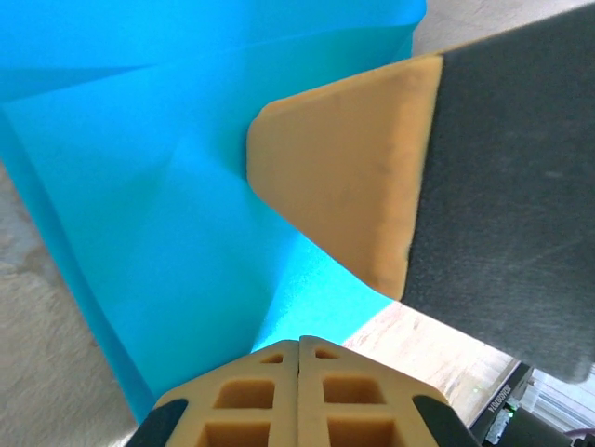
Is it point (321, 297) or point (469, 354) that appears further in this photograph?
point (469, 354)

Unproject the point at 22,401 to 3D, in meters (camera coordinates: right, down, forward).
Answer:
(-0.048, 0.032, 0.064)

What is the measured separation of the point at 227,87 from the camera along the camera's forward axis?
0.227 ft

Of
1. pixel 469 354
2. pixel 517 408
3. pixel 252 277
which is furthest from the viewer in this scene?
pixel 517 408

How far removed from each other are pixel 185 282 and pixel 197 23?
50mm

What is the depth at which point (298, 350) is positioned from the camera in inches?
3.25

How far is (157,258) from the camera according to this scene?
0.235ft

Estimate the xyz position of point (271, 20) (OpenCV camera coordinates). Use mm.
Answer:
(-4, -40, 71)

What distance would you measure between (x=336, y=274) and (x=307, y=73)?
0.195ft

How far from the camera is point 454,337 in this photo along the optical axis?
217mm

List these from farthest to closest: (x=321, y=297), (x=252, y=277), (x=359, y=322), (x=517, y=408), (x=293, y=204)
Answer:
(x=517, y=408), (x=359, y=322), (x=321, y=297), (x=252, y=277), (x=293, y=204)

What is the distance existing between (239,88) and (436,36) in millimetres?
71

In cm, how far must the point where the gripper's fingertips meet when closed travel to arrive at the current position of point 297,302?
1.5

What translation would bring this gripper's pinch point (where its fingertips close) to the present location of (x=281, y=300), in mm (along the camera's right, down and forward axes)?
(-4, -13, 6)

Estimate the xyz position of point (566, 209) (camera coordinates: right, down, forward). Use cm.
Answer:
(3.6, -0.1, 4.8)

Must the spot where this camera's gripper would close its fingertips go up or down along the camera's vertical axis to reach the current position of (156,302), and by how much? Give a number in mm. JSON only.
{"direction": "up", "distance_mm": 18}

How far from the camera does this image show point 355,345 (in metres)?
0.14

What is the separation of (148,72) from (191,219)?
0.03 metres

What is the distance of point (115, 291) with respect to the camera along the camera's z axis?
68 mm

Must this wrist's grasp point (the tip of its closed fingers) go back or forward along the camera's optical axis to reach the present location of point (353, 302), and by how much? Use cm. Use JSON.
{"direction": "forward", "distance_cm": 3.1}

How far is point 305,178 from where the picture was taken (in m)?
0.06

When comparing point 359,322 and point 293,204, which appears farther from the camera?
point 359,322

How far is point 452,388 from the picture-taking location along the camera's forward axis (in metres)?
0.26

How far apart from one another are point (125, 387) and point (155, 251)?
0.03 metres

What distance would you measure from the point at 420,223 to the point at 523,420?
0.43m

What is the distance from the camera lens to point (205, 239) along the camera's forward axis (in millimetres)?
78

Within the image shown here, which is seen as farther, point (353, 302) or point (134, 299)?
point (353, 302)
